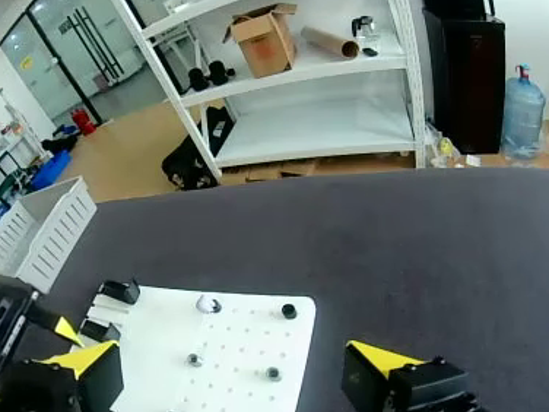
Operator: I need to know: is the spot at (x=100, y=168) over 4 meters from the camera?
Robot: No.
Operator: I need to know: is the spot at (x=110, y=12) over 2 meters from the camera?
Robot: Yes.
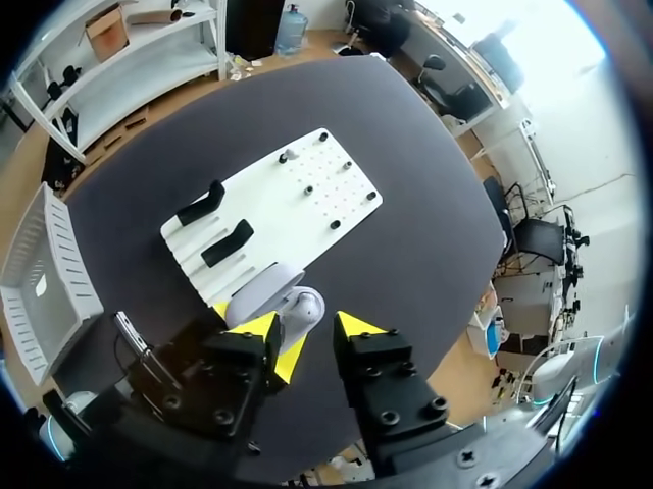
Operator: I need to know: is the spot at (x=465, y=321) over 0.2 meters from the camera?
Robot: Yes.
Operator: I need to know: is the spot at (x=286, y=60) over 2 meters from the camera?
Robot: No.
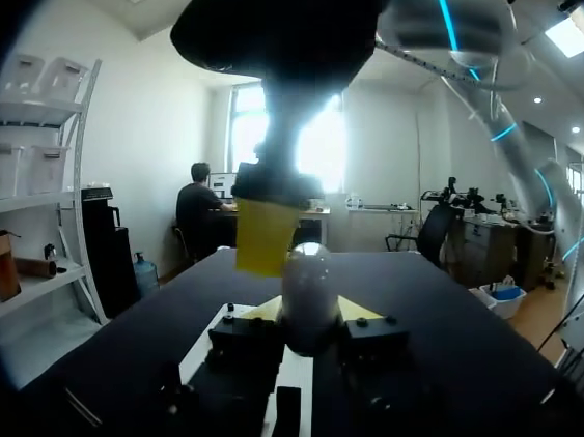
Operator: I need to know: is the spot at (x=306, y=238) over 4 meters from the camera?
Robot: No.
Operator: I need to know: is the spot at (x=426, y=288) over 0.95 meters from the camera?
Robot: No.
